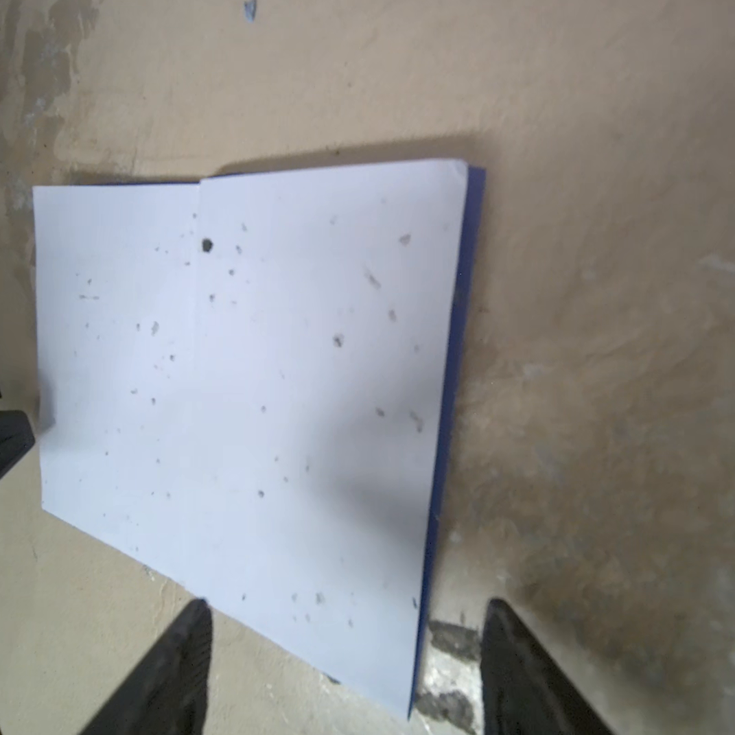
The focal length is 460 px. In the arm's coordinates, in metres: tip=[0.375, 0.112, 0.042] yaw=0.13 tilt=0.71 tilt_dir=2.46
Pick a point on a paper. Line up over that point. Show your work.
Paper: pixel (247, 303)
Spot straight below the gripper: (403, 585)
Error right in the picture ≈ -0.049 m
Error up in the picture ≈ 0.071 m
Picture right, in the arm's axes = (cos(yaw), sin(yaw)) = (cos(0.13), sin(0.13)) = (0.992, 0.130)
Picture up, in the arm's axes = (-sin(yaw), cos(yaw)) = (-0.130, 0.992)
Move = error right · picture right + error up · picture up = -0.049 · (0.992, 0.130) + 0.071 · (-0.130, 0.992) = (-0.058, 0.064) m
Goal = tip + move = (0.375, 0.112) + (-0.058, 0.064) = (0.317, 0.176) m
Length of the move = √((-0.058)² + 0.064²) = 0.086 m
Already lined up (within 0.02 m)? 0.086 ≥ 0.02, so no
